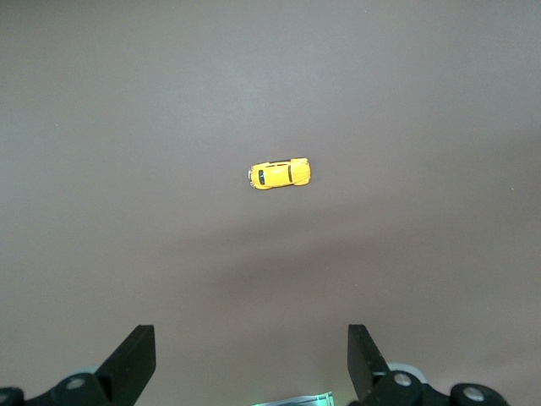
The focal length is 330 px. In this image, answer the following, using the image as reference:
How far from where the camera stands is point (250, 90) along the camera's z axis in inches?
22.53

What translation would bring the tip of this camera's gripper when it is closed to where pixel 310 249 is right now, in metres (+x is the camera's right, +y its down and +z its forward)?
(0.082, 0.021, 0.465)

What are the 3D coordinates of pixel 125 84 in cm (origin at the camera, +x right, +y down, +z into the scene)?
(-25.7, -21.3, 56.6)

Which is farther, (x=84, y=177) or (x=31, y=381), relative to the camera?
(x=31, y=381)

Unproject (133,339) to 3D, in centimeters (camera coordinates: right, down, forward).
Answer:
(-5.9, 5.6, 13.7)

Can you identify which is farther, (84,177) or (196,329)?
(196,329)

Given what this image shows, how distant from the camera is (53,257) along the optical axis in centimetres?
62.3

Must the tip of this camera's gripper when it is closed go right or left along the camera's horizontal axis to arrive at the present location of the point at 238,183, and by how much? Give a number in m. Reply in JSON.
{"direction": "left", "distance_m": 0.053}

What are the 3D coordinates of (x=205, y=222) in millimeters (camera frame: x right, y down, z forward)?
(-126, 29, 616)

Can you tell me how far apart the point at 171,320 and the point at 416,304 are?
492 mm

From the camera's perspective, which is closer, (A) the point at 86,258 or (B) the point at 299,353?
(A) the point at 86,258

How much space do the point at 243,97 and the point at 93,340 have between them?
1.849ft

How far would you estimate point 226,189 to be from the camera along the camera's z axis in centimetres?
60.5

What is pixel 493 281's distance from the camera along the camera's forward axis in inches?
25.53

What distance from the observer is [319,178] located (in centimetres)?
60.4

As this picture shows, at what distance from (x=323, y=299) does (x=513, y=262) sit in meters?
0.383

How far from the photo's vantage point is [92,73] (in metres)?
0.561

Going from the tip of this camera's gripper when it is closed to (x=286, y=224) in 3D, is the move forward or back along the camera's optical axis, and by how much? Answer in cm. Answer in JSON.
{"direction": "forward", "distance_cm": 45.6}

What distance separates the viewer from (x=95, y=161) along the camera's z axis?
0.591 metres

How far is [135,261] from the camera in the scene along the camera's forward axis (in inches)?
24.71

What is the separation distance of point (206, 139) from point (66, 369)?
1.814 feet

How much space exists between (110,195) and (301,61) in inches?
16.57

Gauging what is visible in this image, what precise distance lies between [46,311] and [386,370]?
73.6cm

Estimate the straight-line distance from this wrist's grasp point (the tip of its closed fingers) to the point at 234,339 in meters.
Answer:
0.543

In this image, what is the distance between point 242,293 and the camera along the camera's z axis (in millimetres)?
644
